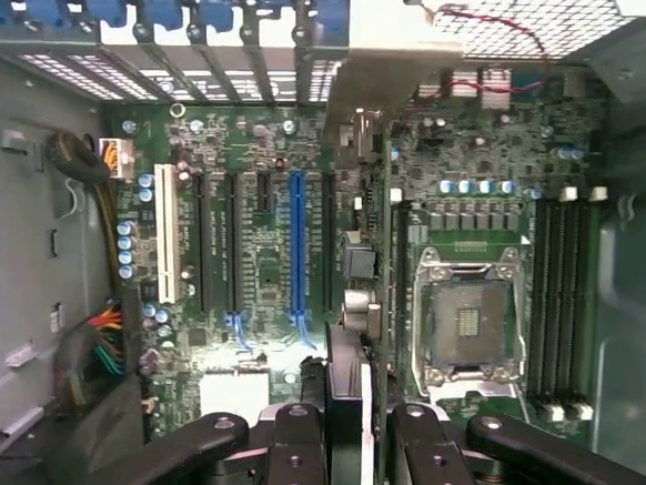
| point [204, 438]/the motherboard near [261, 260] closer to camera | point [204, 438] |
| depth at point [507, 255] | 29.2 cm |
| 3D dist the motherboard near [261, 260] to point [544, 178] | 19.6 cm |
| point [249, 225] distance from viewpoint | 28.2 cm |
